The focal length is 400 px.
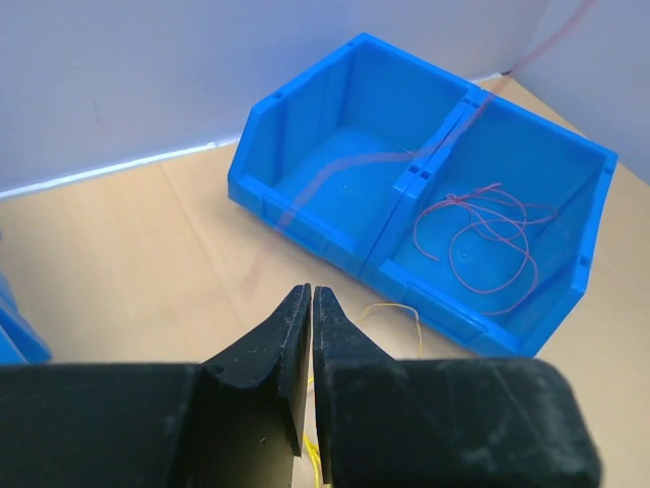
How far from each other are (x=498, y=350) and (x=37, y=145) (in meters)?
0.454

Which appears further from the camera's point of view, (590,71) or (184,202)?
(590,71)

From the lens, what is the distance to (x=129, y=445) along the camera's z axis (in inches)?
1.18

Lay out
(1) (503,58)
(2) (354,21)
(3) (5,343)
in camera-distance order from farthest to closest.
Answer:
(1) (503,58)
(2) (354,21)
(3) (5,343)

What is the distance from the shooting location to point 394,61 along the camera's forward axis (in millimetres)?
443

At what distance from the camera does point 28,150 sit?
37.1 centimetres

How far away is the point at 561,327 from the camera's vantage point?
1.305ft

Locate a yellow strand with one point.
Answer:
(310, 452)

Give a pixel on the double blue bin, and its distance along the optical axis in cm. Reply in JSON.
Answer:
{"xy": [305, 122], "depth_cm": 42.5}

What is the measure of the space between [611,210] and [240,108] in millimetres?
493

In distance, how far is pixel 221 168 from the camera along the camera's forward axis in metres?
0.449

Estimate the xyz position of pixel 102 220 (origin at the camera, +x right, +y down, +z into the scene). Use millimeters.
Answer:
(-220, -29, 384)

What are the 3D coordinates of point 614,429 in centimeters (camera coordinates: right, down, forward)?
(25.2, 15.7, 34.5)

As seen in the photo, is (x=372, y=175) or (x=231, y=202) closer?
(x=231, y=202)

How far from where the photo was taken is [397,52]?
440mm

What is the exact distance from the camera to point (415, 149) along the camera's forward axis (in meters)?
0.481

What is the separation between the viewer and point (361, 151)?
0.496 meters

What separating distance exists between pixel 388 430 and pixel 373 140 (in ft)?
1.628

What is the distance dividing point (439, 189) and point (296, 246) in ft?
0.633
